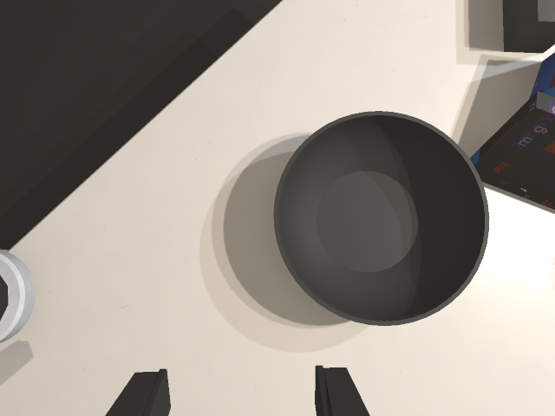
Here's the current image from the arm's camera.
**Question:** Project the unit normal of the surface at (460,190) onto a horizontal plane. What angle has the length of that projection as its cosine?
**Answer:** approximately 24°

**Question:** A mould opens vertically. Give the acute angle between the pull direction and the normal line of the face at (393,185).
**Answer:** approximately 0°

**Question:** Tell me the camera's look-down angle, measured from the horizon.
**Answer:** approximately 83°

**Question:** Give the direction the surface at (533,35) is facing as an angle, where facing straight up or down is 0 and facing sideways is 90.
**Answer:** approximately 90°

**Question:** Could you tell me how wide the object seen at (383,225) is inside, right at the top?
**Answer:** approximately 17.1 centimeters

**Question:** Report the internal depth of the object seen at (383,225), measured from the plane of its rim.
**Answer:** approximately 5.5 centimeters

